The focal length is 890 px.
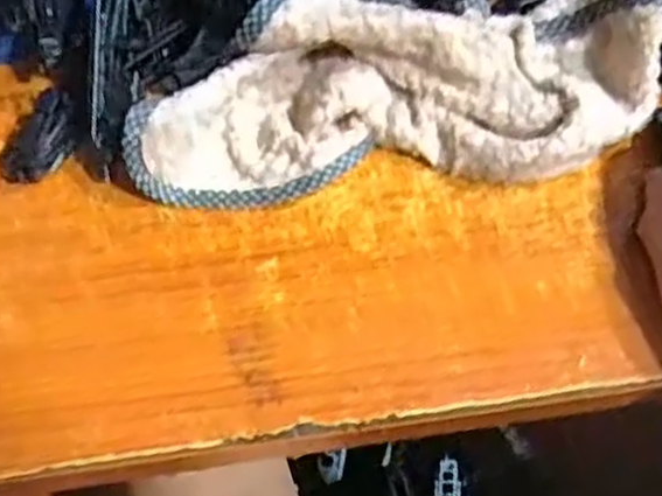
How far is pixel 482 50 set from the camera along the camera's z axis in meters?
0.35

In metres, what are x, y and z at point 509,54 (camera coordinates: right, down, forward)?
(0.070, -0.076, 0.354)

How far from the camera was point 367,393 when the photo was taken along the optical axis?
0.31 meters

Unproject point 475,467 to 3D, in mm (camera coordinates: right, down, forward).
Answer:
(112, 169, 680)

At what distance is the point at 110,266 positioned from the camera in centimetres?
33.6

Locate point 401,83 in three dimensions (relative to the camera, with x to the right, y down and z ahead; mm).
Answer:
(28, -65, 356)

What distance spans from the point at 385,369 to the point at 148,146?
119mm

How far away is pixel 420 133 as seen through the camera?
1.146ft

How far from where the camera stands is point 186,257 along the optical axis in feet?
1.11

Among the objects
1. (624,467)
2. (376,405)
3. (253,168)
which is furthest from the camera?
(624,467)

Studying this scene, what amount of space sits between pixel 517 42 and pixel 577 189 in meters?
0.06

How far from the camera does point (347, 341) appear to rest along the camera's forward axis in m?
0.32

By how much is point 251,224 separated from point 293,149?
33mm

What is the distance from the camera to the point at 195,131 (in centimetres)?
33.7

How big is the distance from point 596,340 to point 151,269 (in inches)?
6.54

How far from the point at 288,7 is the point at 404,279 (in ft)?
0.35

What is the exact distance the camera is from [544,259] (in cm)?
33.4

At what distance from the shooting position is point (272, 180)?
1.118 ft

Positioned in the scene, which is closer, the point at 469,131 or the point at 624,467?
the point at 469,131

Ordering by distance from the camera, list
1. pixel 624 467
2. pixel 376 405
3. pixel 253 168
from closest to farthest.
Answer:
pixel 376 405 → pixel 253 168 → pixel 624 467

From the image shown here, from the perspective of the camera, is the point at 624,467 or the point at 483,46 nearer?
the point at 483,46

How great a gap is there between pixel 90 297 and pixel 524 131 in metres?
0.17
